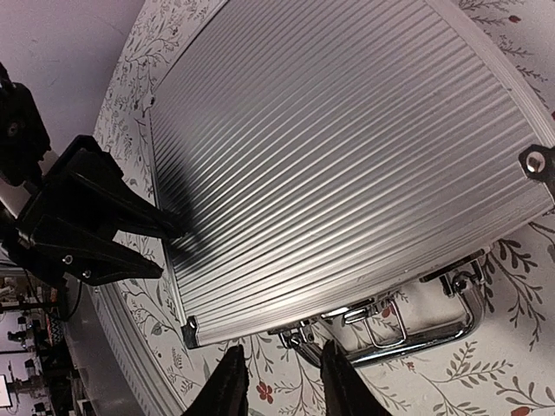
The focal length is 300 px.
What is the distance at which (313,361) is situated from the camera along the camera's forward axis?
158mm

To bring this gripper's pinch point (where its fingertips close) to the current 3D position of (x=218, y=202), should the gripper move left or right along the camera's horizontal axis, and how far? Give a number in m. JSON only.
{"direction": "left", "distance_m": 0.032}

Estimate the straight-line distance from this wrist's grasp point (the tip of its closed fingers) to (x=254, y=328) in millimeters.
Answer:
35

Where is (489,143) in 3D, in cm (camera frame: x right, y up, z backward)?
(6.4, 1.9, -7.3)

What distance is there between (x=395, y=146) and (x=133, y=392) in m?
0.475

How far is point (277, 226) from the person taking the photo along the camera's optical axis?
12.4 cm

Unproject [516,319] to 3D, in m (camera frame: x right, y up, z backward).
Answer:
(0.115, -0.055, -0.104)

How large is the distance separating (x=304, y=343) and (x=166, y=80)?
0.207 m

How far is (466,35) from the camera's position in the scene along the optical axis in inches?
2.97

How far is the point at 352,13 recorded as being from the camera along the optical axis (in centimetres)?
10.6

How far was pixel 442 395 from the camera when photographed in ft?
0.394

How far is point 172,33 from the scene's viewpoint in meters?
0.355

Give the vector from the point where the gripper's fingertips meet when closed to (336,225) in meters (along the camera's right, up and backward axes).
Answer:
(0.019, 0.045, -0.013)

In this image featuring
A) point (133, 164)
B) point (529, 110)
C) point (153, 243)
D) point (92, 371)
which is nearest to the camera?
point (529, 110)

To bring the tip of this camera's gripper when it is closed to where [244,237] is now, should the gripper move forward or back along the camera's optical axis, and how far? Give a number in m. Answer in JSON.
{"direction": "forward", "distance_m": 0.042}

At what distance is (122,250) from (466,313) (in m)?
0.180

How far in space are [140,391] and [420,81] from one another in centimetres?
46.4

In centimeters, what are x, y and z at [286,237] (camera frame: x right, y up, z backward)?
(0.3, -1.3, -12.0)

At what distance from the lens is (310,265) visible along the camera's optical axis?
112 mm

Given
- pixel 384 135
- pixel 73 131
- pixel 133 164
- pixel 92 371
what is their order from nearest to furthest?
1. pixel 384 135
2. pixel 133 164
3. pixel 92 371
4. pixel 73 131

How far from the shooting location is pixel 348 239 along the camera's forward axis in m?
0.103

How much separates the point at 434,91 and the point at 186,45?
17.9cm

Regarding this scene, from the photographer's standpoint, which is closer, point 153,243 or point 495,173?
point 495,173

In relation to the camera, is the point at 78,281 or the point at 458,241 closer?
the point at 458,241

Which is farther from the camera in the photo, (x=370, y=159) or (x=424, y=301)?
(x=424, y=301)

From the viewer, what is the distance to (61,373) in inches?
96.01

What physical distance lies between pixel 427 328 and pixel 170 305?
249 mm
